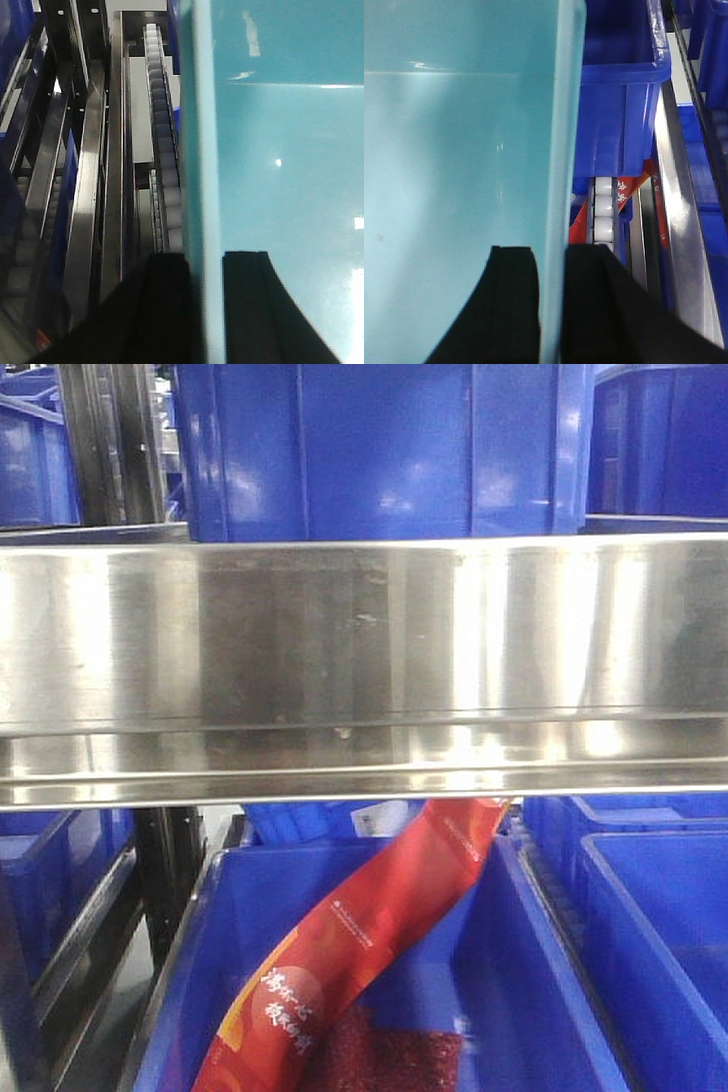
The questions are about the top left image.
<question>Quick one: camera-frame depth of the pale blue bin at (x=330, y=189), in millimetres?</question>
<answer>205 millimetres.</answer>
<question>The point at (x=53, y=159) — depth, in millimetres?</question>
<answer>611 millimetres.</answer>
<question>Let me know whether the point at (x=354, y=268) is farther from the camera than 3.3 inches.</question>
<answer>Yes.</answer>
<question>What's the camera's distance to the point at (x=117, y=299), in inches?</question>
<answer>3.4 inches.</answer>
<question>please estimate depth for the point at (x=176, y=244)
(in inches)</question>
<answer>19.6 inches.</answer>
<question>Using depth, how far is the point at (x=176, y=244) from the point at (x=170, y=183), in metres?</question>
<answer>0.102 metres.</answer>
